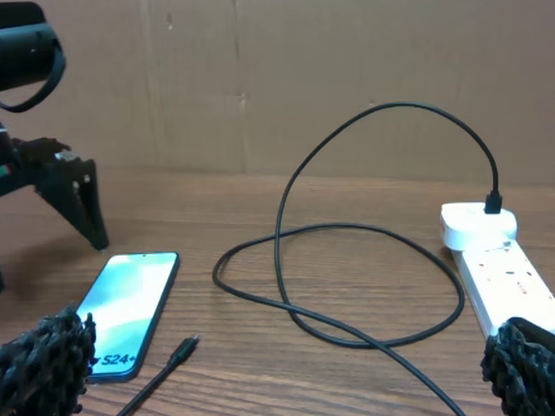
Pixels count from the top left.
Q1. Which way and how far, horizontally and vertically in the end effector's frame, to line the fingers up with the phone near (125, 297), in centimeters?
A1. 16.2 centimeters left / 17.7 centimeters down

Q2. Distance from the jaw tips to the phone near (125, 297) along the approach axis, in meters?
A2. approximately 0.226 meters

